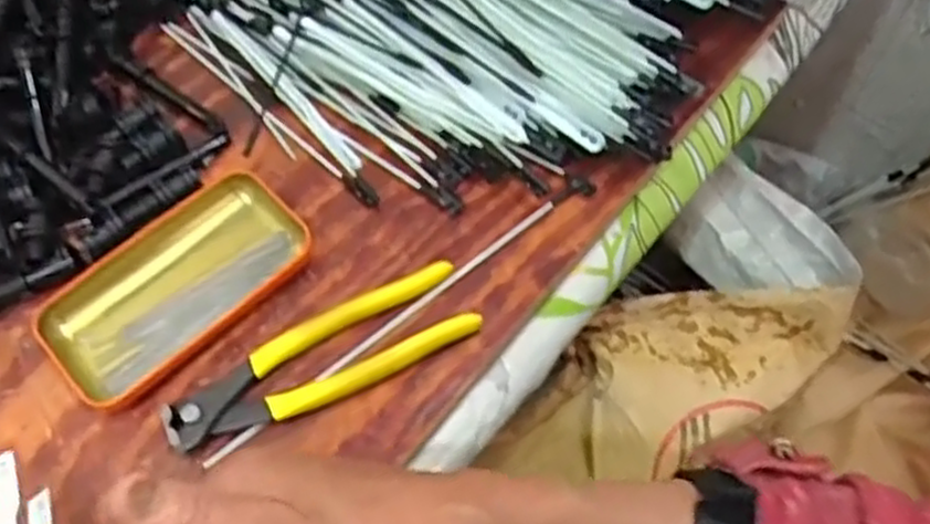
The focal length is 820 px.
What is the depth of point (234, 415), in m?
0.421
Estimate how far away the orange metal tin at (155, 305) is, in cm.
44.7
